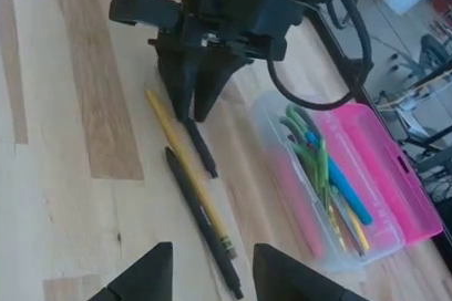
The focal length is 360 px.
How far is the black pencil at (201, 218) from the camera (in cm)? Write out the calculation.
Actual size: about 14.6 cm
Edge pixels: (167, 147), (241, 298)
Size in the image = sqrt((241 - 167)^2 + (298 - 147)^2) = 168 px
Depth = focal length * actual size / size in the image = 360 * 14.6 / 168 = 31.3 cm
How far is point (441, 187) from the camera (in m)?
3.012
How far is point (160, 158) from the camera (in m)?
0.323
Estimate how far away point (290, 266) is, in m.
0.088
